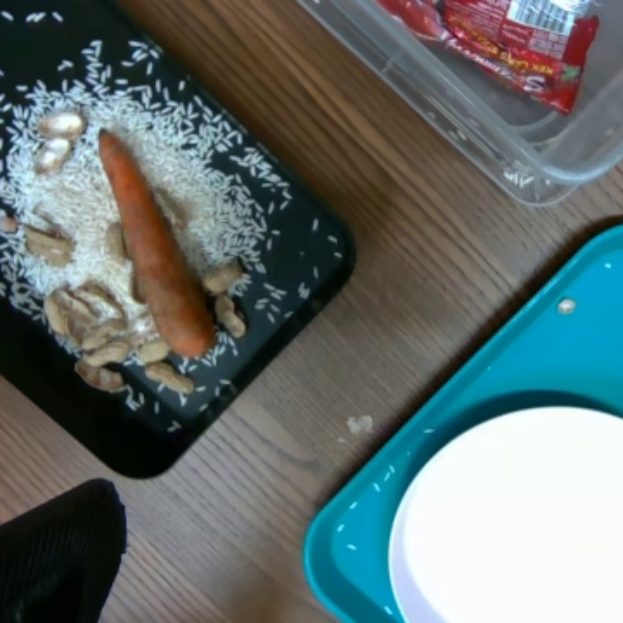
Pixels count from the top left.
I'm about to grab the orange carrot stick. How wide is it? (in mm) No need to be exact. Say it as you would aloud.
Twenty-four millimetres.
